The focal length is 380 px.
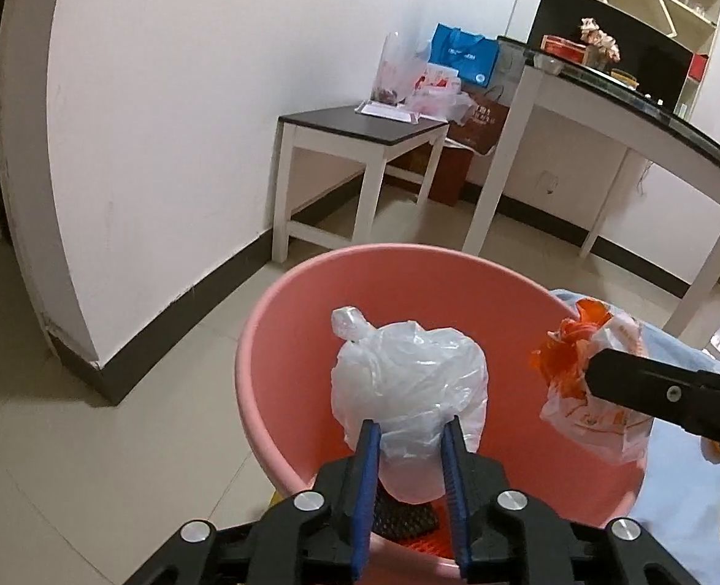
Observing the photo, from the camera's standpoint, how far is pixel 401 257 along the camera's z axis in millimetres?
268

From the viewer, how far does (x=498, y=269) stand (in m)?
0.26

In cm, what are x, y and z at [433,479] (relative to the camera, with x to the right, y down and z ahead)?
(2.4, 6.2, 11.3)

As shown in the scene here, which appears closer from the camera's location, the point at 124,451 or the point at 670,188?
the point at 124,451

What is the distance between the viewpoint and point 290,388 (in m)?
0.22

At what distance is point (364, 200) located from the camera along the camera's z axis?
0.96 meters

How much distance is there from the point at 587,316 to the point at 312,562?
0.15 meters

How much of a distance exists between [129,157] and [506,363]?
25.23 inches

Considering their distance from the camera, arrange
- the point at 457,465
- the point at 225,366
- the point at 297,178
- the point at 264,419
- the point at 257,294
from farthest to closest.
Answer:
1. the point at 297,178
2. the point at 257,294
3. the point at 225,366
4. the point at 264,419
5. the point at 457,465

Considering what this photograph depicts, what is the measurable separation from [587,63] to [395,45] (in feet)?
2.57

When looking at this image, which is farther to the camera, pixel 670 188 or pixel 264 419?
pixel 670 188

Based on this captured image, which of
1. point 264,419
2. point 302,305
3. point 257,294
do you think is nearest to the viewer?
point 264,419

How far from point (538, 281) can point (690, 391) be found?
1457mm

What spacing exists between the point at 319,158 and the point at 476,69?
942 mm

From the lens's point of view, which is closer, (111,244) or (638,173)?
(111,244)

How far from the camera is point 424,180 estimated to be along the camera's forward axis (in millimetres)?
1725

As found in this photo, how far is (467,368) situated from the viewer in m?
0.12

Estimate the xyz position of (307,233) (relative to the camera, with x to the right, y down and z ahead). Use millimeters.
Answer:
(-157, -176, 1108)

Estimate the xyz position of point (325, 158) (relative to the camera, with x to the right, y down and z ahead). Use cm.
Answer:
(-13.4, -48.5, 130.8)

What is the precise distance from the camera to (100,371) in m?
0.60

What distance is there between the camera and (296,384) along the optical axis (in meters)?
0.23

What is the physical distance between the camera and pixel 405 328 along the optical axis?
131 mm

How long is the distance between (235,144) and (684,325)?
47.34 inches
